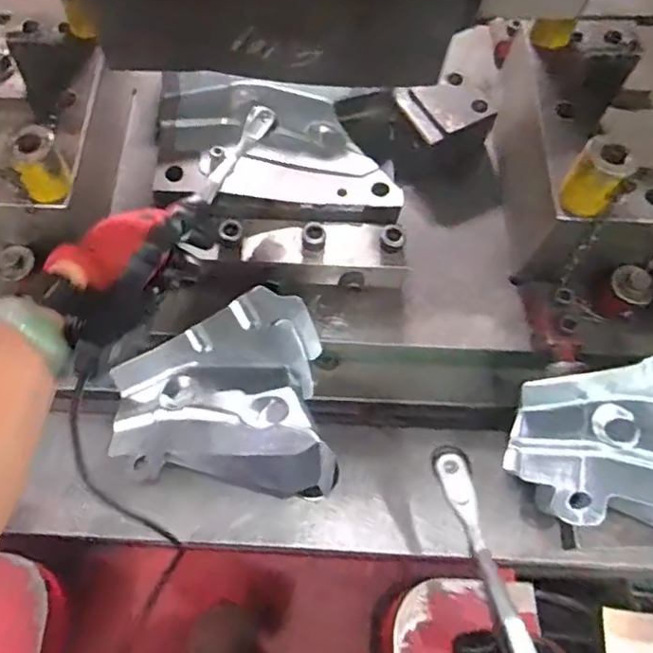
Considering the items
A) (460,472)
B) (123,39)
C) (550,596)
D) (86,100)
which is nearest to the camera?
(123,39)

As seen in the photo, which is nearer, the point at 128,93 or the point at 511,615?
the point at 511,615

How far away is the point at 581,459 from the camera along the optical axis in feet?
1.77

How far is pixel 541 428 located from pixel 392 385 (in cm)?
14.3

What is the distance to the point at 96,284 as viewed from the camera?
0.40 meters

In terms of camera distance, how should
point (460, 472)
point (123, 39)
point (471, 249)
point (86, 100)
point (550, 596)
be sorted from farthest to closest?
point (550, 596)
point (471, 249)
point (86, 100)
point (460, 472)
point (123, 39)

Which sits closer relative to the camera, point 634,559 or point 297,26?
point 297,26

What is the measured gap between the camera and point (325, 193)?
23.67 inches

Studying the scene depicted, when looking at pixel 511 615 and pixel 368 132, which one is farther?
pixel 368 132

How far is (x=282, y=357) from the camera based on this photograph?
55.4 centimetres

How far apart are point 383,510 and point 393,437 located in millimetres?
67

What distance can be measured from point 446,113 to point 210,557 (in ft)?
1.67

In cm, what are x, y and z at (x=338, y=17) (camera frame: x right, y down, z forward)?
(0.6, -20.1, 39.1)

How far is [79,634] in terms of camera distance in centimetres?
54.6

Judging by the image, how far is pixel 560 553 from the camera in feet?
1.87

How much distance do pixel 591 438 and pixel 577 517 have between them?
66 mm

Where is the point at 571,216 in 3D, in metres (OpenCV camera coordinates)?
(0.197, -0.092, 0.530)

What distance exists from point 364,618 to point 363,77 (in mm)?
474

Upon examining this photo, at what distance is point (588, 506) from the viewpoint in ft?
1.71

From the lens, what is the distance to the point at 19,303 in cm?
37.3

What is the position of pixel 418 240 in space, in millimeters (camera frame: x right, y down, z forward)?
(88, -88, 630)

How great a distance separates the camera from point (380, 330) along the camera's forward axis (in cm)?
60.8

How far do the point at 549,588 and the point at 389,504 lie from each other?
13.17 inches
